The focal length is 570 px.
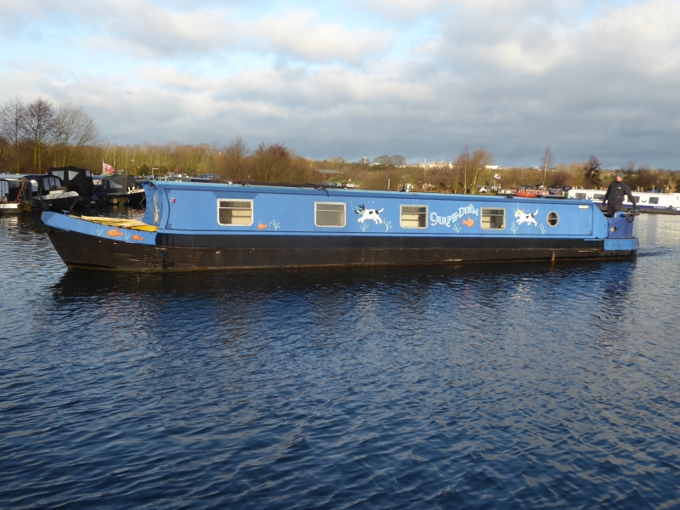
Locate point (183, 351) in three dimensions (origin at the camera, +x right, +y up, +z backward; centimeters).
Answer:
(-272, -168, -998)

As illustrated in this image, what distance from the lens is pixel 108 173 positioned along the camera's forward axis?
6334 cm

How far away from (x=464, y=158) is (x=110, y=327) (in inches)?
2342

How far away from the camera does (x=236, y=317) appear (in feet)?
40.5

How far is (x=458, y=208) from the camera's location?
2050 cm

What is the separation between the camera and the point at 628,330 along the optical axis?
12.3 metres

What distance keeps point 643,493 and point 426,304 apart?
8258 mm

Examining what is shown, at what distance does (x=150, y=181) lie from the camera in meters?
17.4

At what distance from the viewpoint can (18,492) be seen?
18.8 ft

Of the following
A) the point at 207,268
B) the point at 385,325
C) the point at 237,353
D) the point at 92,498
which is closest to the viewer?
the point at 92,498

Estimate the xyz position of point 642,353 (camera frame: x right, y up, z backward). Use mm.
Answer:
(5614, -1824, -10680)

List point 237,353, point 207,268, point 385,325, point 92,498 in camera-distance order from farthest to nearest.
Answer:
point 207,268 → point 385,325 → point 237,353 → point 92,498

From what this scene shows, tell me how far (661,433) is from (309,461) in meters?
4.60

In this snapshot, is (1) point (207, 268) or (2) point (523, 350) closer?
(2) point (523, 350)

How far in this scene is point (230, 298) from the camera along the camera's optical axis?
14.0 m

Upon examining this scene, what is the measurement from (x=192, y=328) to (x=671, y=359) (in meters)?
8.97

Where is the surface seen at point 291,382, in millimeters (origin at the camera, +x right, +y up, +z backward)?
(-726, -1922, -8695)

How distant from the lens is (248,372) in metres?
9.02

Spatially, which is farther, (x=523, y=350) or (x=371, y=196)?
(x=371, y=196)

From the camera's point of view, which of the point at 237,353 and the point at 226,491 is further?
the point at 237,353

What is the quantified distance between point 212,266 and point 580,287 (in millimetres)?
11016

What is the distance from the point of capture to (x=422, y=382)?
885 cm

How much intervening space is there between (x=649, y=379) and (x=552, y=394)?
1993mm
